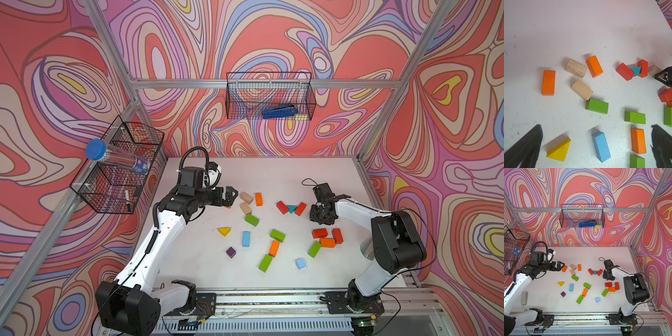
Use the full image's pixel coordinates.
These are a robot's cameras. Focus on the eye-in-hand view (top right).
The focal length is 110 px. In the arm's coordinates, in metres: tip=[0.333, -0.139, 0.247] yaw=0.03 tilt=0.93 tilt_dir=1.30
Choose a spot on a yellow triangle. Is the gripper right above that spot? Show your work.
Yellow triangle: pixel (559, 150)
Where the gripper would land: (563, 122)
Offset right in the image ≈ -0.007 m
Offset up in the image ≈ -0.053 m
Image right, in the arm's axes = (cos(yaw), sin(yaw)) = (cos(0.03), sin(0.03)) = (1.000, 0.030)
Image up, in the arm's axes = (-sin(yaw), cos(yaw)) = (-0.030, 1.000)
Move = offset right · image right + offset up · image up = -0.007 · (1.000, 0.030) + (-0.053) · (-0.030, 1.000) = (-0.005, -0.053) m
Goal = tip + move = (0.333, -0.139) + (-0.005, -0.053) = (0.328, -0.192) m
Distance to move = √((-0.005)² + (-0.053)²) = 0.053 m
Lined up (within 0.02 m)? 0.053 ≥ 0.02, so no
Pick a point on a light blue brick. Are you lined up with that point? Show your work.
Light blue brick: pixel (601, 146)
Where the gripper would land: (563, 122)
Offset right in the image ≈ 0.096 m
Offset up in the image ≈ -0.053 m
Image right, in the arm's axes = (cos(yaw), sin(yaw)) = (cos(0.03), sin(0.03)) = (1.000, 0.030)
Image up, in the arm's axes = (-sin(yaw), cos(yaw)) = (-0.030, 1.000)
Move = offset right · image right + offset up · image up = 0.096 · (1.000, 0.030) + (-0.053) · (-0.030, 1.000) = (0.098, -0.050) m
Goal = tip + move = (0.333, -0.139) + (0.098, -0.050) = (0.431, -0.189) m
Distance to move = √(0.098² + (-0.050)²) = 0.110 m
Lined up (within 0.02 m)? 0.110 ≥ 0.02, so no
